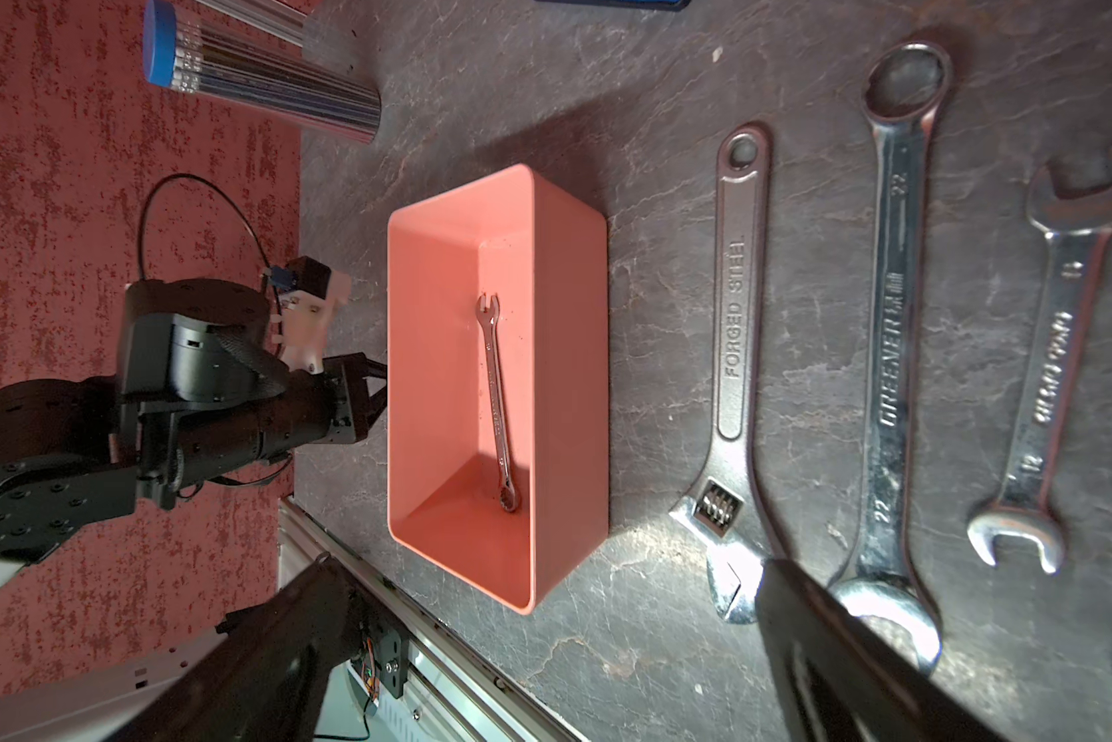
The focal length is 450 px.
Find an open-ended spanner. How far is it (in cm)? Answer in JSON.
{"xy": [907, 83], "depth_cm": 20.1}
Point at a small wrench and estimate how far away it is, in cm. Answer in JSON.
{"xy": [1063, 335], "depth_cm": 17.0}
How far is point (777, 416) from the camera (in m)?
0.24
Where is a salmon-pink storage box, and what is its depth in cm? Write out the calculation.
Pixel: (508, 238)
Endpoints: (388, 389), (608, 389)
Apparent size = 608 - 388 = 220 px
Actual size ≈ 16.7 cm
Distance from the camera = focal length × actual size / apparent size = 450 × 16.7 / 220 = 34.2 cm
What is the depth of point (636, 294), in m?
0.30
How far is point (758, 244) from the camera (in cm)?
24.1
